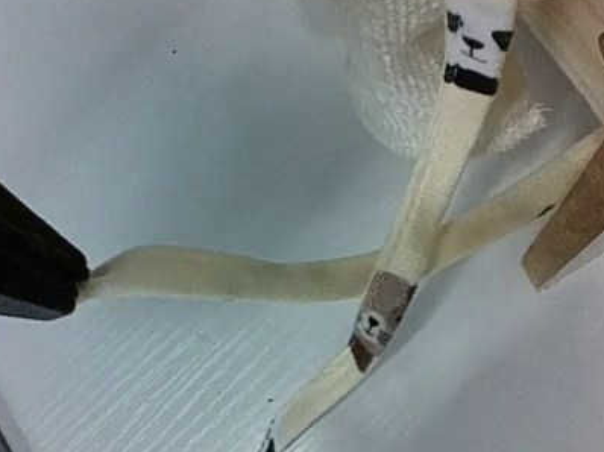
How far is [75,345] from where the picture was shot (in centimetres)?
20.5

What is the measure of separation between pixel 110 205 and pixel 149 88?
0.060 meters

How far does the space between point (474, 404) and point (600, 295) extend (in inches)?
2.39

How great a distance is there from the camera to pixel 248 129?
217mm

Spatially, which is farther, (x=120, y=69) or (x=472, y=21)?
(x=120, y=69)

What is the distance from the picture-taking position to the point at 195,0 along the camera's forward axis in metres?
0.249

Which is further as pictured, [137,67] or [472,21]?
[137,67]

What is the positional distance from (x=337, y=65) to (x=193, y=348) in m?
0.131

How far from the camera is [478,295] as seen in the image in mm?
177

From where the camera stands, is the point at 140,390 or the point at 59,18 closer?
the point at 140,390

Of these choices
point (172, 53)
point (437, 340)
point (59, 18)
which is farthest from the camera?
point (59, 18)

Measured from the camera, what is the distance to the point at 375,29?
9.6 centimetres

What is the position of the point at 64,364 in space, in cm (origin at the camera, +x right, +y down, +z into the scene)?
(-10.2, 5.9, 20.4)

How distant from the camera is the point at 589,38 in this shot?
0.307 ft

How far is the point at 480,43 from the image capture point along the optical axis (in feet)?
0.276

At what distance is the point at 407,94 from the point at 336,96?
4.21 inches

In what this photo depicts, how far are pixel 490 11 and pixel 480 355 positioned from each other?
128mm

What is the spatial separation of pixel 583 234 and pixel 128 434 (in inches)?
6.93

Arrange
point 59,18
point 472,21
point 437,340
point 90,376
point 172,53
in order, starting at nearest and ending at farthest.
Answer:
1. point 472,21
2. point 437,340
3. point 90,376
4. point 172,53
5. point 59,18

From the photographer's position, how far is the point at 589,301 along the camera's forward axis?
0.167 metres

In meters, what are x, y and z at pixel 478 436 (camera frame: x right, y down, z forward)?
(0.061, 0.072, 0.162)

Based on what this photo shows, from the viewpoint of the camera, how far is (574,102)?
0.188 m

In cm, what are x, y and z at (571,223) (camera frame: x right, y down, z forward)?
(6.5, -0.1, 11.5)
